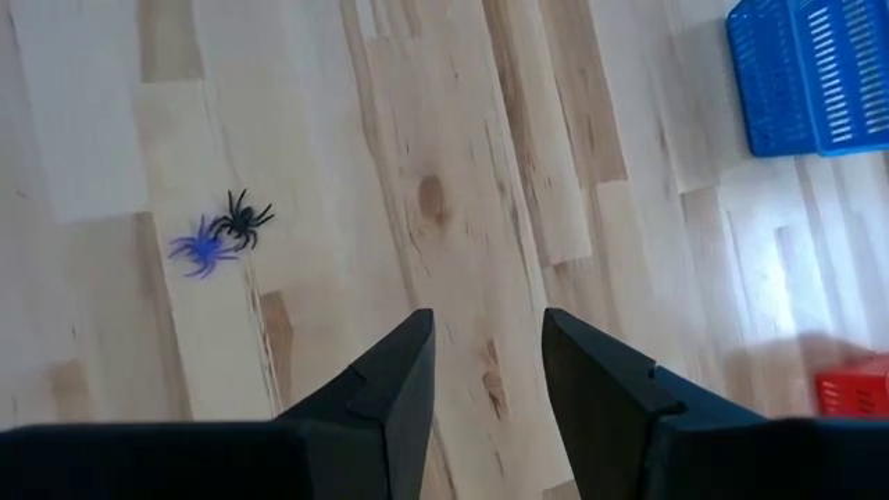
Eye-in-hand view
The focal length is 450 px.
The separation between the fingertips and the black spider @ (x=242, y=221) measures 7.8 in.
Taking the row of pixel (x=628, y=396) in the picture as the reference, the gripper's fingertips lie above it.
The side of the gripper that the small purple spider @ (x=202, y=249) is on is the left.
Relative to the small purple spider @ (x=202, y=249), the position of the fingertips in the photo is lower.
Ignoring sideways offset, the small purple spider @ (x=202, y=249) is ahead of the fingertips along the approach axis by 5.4 in.
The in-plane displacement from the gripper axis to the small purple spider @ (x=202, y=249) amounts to 5.9 in left and 1.2 in down.
